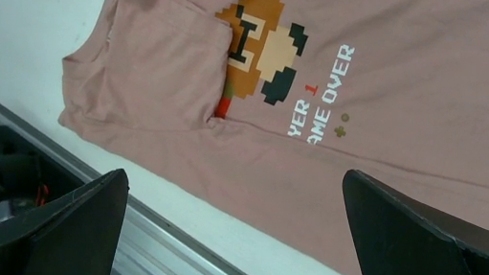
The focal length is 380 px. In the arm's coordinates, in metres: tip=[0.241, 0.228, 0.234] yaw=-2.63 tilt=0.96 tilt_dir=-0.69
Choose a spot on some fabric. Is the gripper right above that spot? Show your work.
Fabric: at (282, 44)
Where the gripper would land: (347, 150)
Offset right in the image: about -0.061 m
Offset up in the image: about 0.102 m
Image right, in the arm's axes = (cos(yaw), sin(yaw)) = (cos(-2.63), sin(-2.63)) = (-0.872, -0.490)
Image up, in the arm's axes = (-sin(yaw), cos(yaw)) = (0.490, -0.872)
Move = offset right * image right + offset up * image up = -0.061 * (-0.872, -0.490) + 0.102 * (0.490, -0.872) = (0.103, -0.059) m
New position = tip + move = (0.241, 0.228) + (0.103, -0.059) = (0.344, 0.169) m
Length of the move = sqrt(0.103^2 + (-0.059)^2) = 0.119 m
Lined up (within 0.02 m)? 0.119 >= 0.02, so no
